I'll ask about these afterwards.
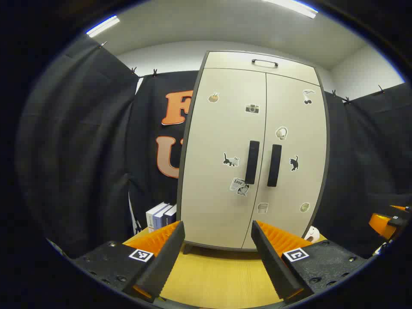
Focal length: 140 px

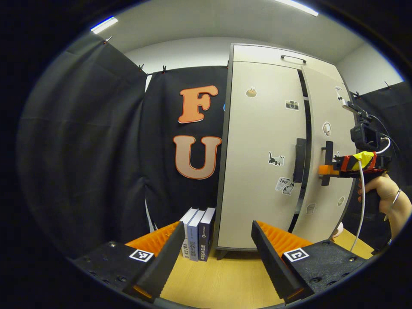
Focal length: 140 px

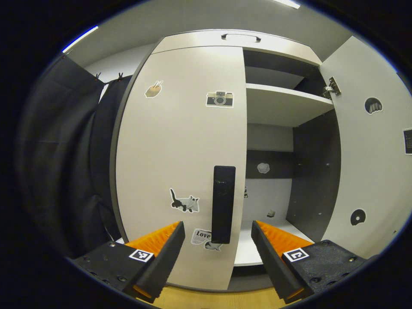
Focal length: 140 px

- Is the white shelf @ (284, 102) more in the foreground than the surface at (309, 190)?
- yep
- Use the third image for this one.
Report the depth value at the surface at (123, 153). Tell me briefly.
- From where the picture was taken, the surface at (123, 153) is about 243 millimetres away.
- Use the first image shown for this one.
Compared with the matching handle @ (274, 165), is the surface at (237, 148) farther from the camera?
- yep
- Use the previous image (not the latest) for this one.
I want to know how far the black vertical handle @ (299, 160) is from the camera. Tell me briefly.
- From where the picture was taken, the black vertical handle @ (299, 160) is about 328 millimetres away.
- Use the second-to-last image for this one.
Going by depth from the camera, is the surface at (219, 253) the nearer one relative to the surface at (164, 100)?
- yep
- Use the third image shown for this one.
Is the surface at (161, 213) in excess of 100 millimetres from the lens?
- yep
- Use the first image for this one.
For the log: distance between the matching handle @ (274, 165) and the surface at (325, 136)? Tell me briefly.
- The straight-line distance between the matching handle @ (274, 165) and the surface at (325, 136) is 257 millimetres.
